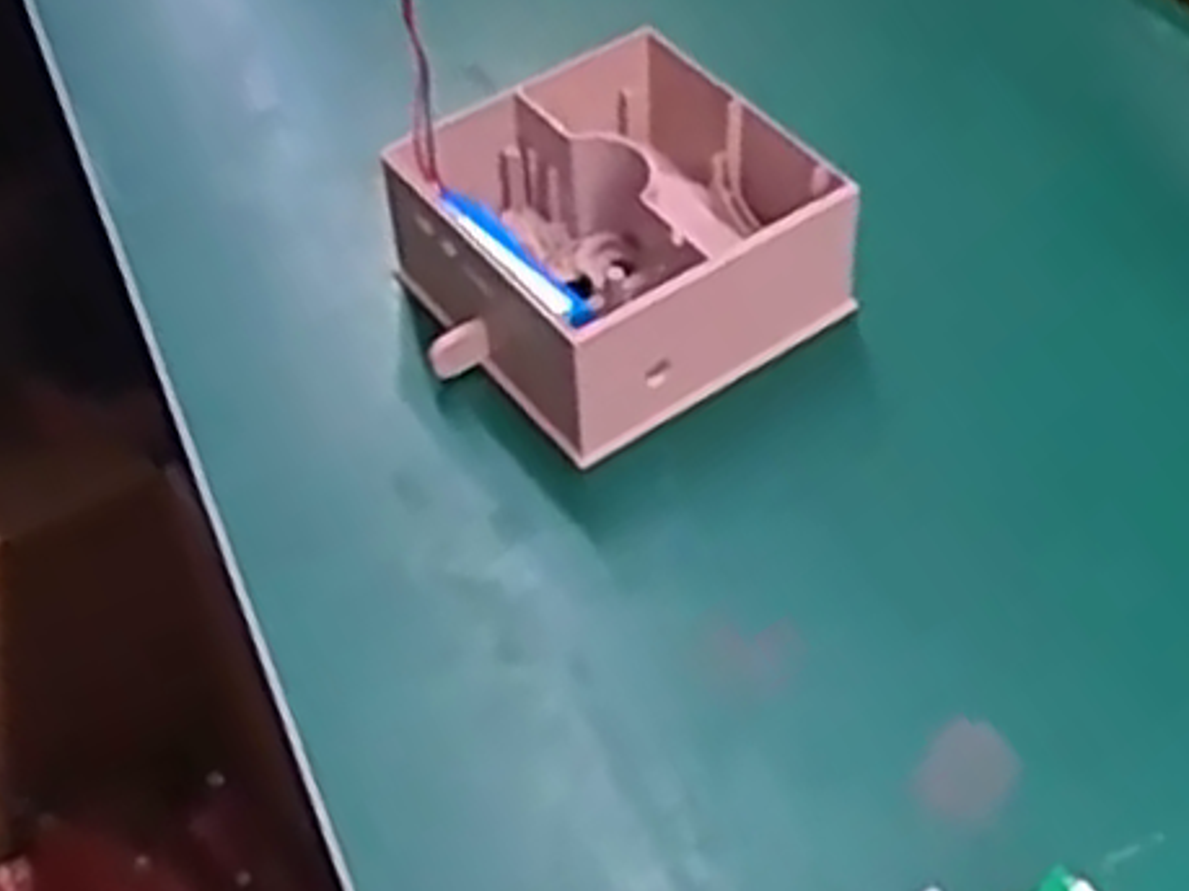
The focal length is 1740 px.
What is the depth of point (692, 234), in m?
0.490
